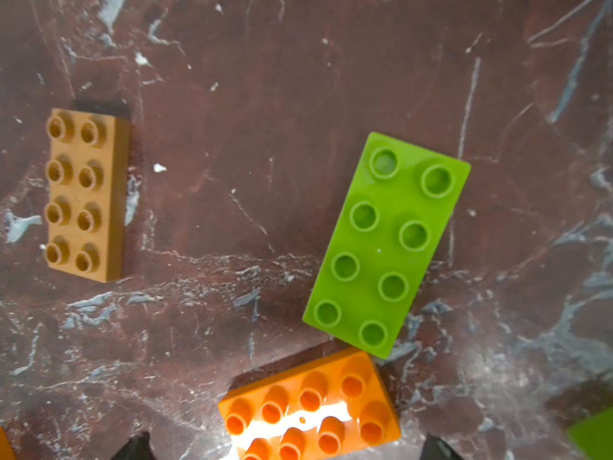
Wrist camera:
Prompt: Sweeping your gaze from the left side of the picture, which of the tan brick at pixel [86, 194] or the lime-green brick at pixel [387, 244] would you notice later?
Response: the lime-green brick

Prompt: If x increases rightward in the image, is the image x of the tan brick at pixel [86, 194] minus the image x of the lime-green brick at pixel [387, 244] negative or positive?
Response: negative

